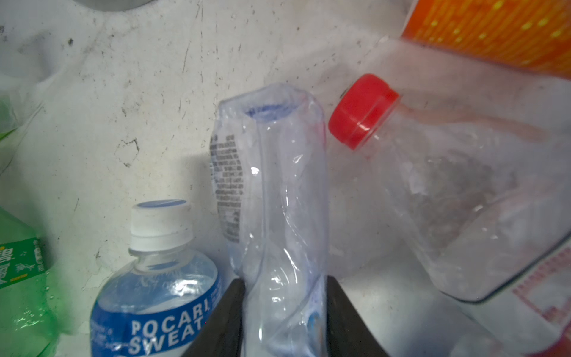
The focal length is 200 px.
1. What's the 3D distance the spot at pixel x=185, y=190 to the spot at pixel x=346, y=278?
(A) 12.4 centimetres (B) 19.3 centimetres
A
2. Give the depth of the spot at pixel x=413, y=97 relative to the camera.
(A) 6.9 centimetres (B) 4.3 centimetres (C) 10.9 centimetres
C
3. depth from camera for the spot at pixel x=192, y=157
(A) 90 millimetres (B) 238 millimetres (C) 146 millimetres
C
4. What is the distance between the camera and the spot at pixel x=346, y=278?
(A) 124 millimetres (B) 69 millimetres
A
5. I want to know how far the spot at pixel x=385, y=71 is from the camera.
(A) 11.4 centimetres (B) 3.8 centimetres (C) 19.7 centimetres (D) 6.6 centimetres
A
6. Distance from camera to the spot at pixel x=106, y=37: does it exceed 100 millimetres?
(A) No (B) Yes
B
